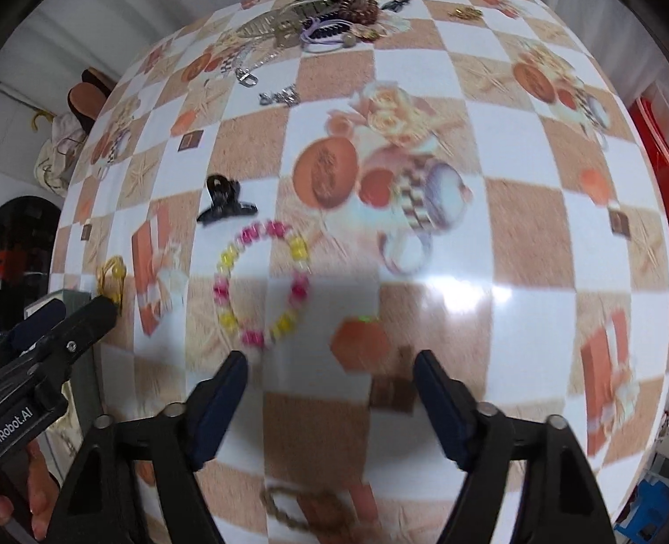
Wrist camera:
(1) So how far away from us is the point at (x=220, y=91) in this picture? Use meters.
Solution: 0.200 m
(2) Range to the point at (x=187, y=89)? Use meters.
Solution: 0.215 m
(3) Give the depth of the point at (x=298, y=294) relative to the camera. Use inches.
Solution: 6.0 in
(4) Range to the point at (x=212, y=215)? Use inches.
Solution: 6.5 in
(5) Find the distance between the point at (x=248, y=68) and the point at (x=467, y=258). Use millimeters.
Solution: 253 mm
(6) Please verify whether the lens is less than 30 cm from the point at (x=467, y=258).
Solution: yep
